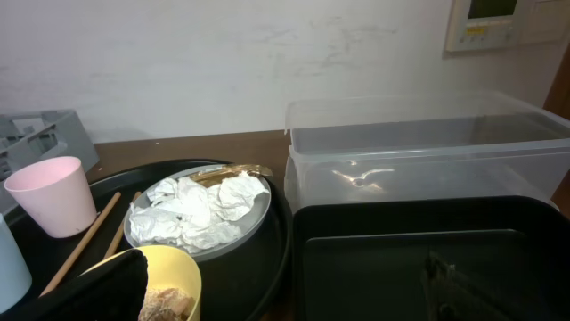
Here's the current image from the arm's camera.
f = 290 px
Question: Can you tell me the distance from the gripper's fingers to the pink cup located at [48, 186]?
Answer: 34.7 cm.

Question: Is the yellow bowl located at [173, 270] sitting left or right of the fingertips?
Answer: Left.

Question: find the forward offset of the yellow bowl located at [173, 270] from the fingertips along the gripper's pointing direction
Answer: 13.5 cm.

